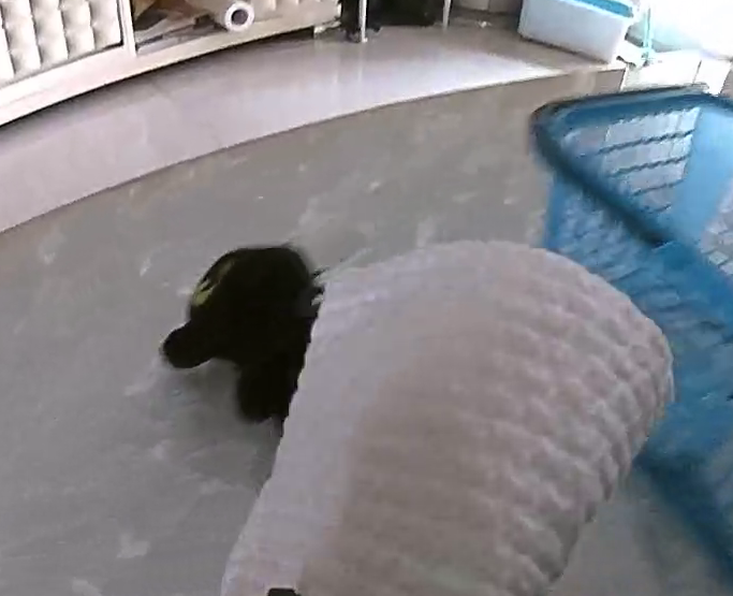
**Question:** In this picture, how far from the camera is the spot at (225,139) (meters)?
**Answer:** 1.300 m

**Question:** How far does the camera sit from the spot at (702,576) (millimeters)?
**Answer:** 253 mm

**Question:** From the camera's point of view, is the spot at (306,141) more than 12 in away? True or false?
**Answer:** true

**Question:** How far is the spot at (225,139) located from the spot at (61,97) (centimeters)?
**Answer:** 43.9 cm

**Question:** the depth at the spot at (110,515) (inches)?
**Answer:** 10.4 in

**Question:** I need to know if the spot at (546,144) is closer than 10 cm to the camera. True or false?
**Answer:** false

